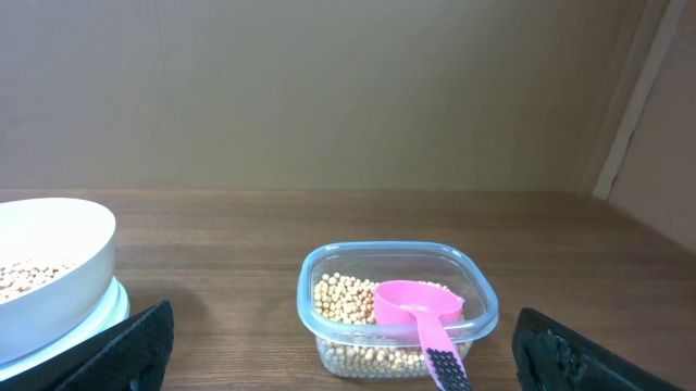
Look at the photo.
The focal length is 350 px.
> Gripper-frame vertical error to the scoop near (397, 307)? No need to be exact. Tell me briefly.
It's 12 centimeters down.
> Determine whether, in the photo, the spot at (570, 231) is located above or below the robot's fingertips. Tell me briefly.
In the photo, the spot at (570, 231) is above the robot's fingertips.
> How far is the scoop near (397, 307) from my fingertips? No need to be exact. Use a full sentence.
Measured from the fingertips, the scoop near (397, 307) is 19 centimeters away.
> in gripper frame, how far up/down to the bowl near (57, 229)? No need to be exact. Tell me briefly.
It's 10 centimeters down in the gripper's frame.
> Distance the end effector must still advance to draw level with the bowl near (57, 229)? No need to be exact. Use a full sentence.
Measured along the approach axis, the fingertips are short of the bowl near (57, 229) by 22 centimeters.
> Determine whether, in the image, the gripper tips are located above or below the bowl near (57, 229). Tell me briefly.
The gripper tips appear below the bowl near (57, 229) in the image.
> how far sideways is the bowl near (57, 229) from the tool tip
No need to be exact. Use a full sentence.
Taken left-right from the claw, the bowl near (57, 229) is located 28 centimeters to the left.
